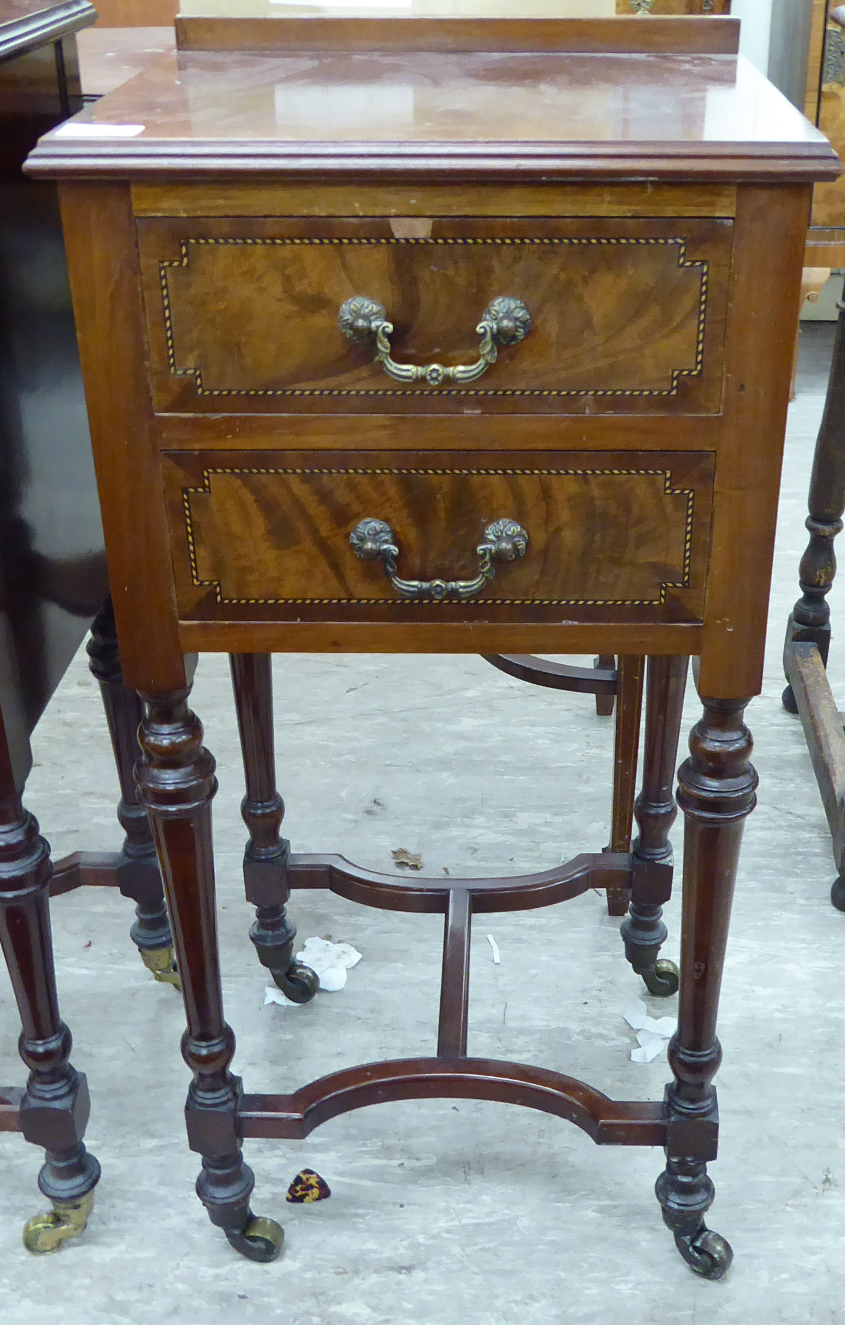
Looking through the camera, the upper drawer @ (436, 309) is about 1.088 metres away.
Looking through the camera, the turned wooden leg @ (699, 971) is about 1.299 metres away.
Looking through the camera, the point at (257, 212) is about 1.069 metres away.
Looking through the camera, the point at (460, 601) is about 1.167 metres away.
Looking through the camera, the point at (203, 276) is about 1.086 metres away.
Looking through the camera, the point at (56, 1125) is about 1.388 metres away.
